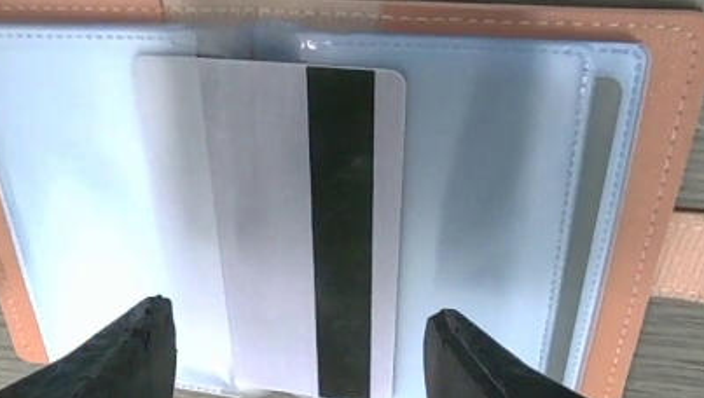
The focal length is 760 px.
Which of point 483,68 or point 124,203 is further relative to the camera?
point 124,203

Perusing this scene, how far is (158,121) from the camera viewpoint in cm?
16.1

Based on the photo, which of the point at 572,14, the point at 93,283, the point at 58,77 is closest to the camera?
the point at 572,14

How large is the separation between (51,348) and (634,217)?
0.495ft

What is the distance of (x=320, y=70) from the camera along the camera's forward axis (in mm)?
149

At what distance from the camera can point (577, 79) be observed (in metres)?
0.143

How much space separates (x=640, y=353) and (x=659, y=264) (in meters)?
0.028

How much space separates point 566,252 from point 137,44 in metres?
0.099

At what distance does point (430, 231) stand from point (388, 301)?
2.1 cm

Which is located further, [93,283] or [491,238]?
[93,283]

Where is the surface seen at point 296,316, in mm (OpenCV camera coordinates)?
(-14, 29, 181)

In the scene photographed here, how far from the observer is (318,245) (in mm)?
169

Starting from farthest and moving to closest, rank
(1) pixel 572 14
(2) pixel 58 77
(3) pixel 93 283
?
1. (3) pixel 93 283
2. (2) pixel 58 77
3. (1) pixel 572 14

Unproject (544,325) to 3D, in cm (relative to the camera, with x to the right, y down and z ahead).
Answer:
(4.3, 2.9, 17.2)

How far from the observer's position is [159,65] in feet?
0.507

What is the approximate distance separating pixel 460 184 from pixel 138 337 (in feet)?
0.239

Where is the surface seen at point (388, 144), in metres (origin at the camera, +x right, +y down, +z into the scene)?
(0.007, -0.011, 0.155)

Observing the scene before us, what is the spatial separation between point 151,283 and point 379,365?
0.060 m

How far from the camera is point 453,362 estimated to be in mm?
122

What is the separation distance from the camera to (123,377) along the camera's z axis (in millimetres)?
106

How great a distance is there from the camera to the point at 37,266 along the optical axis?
0.613 ft

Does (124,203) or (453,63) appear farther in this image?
(124,203)

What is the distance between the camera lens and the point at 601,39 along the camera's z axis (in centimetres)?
14.0
